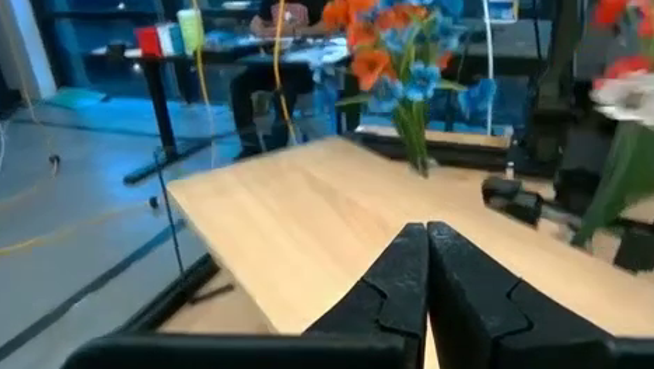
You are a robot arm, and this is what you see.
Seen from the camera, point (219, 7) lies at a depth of 12 feet.
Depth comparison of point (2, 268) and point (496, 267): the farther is point (2, 268).
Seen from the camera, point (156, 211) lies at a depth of 8 feet.
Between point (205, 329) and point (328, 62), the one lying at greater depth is point (328, 62).
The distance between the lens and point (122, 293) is 6 feet.
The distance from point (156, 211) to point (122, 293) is 2 feet.
